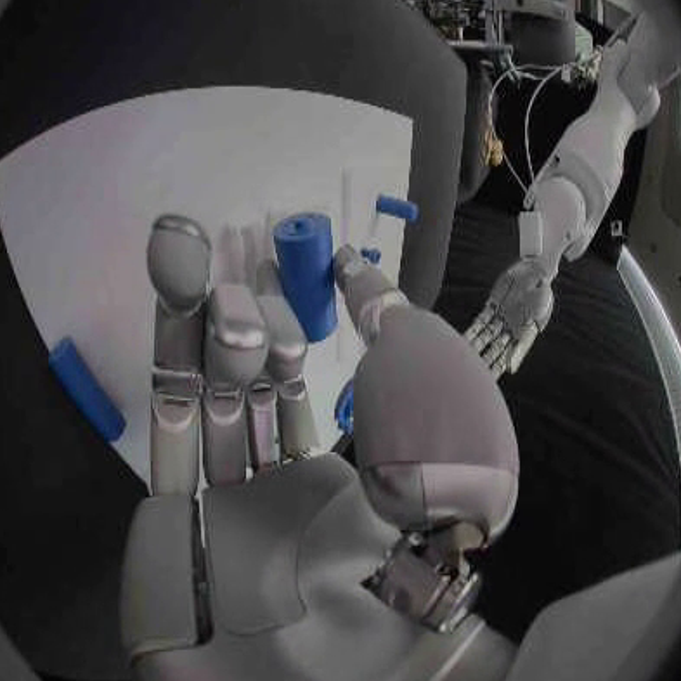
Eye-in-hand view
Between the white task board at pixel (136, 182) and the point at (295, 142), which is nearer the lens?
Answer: the white task board at pixel (136, 182)
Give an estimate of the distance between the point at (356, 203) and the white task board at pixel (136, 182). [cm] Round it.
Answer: 19 centimetres
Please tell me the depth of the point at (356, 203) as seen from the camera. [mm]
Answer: 219 millimetres
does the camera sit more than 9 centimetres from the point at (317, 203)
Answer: yes
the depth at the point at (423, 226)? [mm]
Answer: 431 millimetres
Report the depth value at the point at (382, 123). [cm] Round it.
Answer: 21 centimetres
